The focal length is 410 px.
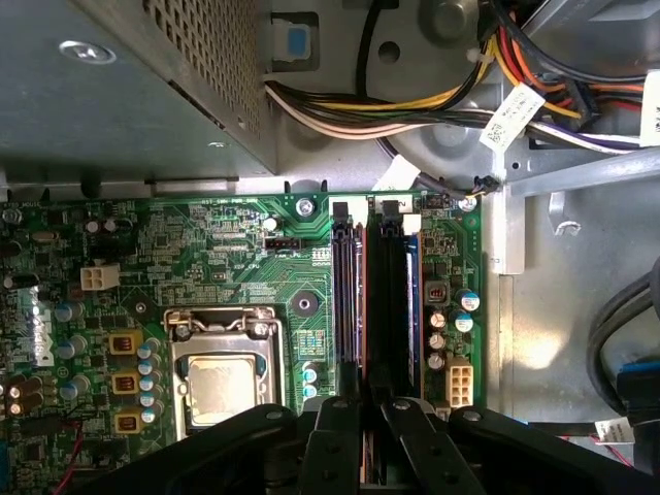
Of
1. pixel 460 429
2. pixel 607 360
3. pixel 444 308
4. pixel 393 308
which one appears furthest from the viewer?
pixel 607 360

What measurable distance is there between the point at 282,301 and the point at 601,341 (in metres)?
0.153

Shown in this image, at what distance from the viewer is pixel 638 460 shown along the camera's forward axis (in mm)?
165

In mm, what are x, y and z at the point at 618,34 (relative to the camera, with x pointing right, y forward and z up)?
(96, 135, 73)

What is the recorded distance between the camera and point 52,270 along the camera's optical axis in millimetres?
184

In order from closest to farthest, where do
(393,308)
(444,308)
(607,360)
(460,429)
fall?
(460,429)
(393,308)
(444,308)
(607,360)

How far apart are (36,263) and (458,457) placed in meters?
0.193

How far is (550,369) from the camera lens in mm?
203

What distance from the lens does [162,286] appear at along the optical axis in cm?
18.4

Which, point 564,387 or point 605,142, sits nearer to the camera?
point 605,142

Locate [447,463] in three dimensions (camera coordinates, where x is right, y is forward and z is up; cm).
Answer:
(2.3, 8.1, -4.3)

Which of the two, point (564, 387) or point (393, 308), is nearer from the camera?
point (393, 308)

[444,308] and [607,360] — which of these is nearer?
[444,308]

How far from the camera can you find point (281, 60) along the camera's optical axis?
7.27 inches

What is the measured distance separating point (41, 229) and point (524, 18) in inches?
8.36

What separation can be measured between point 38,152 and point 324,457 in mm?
116

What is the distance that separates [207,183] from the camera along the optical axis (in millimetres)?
186

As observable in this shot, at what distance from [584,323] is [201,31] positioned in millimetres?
210

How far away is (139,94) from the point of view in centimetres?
6.9

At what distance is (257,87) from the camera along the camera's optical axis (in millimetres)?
148

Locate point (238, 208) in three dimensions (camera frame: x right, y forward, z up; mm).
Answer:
(-41, 182, 19)

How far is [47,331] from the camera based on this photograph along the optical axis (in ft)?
0.611
